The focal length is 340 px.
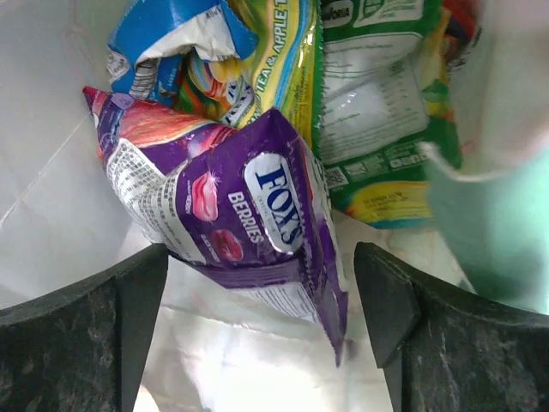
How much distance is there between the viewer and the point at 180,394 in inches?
9.17

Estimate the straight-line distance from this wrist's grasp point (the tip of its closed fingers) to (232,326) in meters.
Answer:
0.11

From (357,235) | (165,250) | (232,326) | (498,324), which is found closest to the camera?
(498,324)

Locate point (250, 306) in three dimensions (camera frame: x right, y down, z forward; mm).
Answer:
(-18, 69, 236)

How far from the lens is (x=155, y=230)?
144 millimetres

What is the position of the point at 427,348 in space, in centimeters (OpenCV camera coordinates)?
(3.7, 3.4, 8.1)

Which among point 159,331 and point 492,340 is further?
point 159,331

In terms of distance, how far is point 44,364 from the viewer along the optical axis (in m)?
0.07

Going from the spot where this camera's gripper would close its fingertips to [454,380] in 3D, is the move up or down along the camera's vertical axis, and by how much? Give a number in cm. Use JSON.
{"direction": "down", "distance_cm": 1.8}

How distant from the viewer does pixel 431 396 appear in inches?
3.16

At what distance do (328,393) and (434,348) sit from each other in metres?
0.16

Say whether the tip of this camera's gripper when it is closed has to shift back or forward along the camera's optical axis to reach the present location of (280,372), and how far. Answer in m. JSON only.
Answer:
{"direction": "forward", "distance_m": 0.076}

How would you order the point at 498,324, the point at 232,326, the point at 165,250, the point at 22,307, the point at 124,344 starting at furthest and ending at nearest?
the point at 232,326
the point at 165,250
the point at 124,344
the point at 22,307
the point at 498,324

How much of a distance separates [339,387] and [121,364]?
0.519ft

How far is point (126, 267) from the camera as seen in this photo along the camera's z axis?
4.36 inches

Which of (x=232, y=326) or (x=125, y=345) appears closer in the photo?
(x=125, y=345)

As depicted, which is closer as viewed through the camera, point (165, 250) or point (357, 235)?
point (165, 250)

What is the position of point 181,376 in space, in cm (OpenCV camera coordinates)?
(-6.7, 11.8, 23.5)

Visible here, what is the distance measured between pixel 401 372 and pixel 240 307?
15.5cm

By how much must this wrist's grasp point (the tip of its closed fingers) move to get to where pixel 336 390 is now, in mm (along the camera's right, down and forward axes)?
(46, 99, 66)

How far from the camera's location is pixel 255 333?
9.21 inches

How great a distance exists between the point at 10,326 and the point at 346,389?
0.660ft

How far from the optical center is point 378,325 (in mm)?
117

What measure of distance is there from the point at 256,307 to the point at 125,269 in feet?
0.46

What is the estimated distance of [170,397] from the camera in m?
0.23

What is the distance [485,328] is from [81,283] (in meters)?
0.10

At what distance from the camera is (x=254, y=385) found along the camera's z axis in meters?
0.23
